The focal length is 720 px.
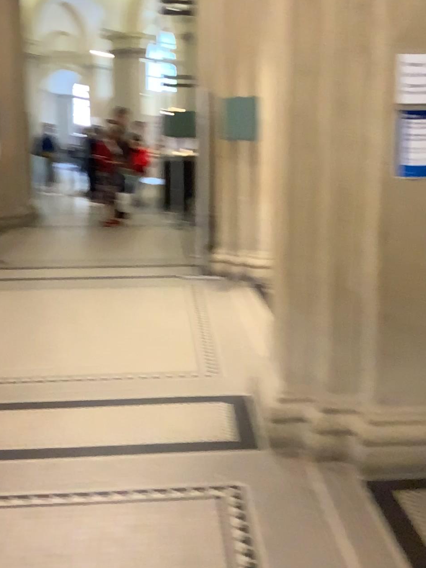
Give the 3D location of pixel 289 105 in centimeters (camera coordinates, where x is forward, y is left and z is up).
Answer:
(328, -36, 83)

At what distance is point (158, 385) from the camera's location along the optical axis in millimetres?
4369

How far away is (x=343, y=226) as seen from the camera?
3213mm

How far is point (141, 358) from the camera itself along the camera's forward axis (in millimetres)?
4722

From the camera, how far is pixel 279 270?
3.49 metres

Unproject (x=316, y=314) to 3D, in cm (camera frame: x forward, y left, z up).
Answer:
(337, -49, -14)

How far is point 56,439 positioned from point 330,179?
6.01 feet

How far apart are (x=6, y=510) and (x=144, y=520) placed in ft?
1.86

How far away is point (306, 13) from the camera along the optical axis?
3.14 metres

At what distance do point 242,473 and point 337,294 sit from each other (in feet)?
2.96

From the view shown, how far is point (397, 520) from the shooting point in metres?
2.85

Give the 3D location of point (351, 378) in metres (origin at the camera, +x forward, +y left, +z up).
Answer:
(3.33, -0.63, -0.43)

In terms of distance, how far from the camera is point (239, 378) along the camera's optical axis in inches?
175

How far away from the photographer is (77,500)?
3028mm

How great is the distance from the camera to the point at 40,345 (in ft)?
16.1

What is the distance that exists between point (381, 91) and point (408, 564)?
1.83 metres
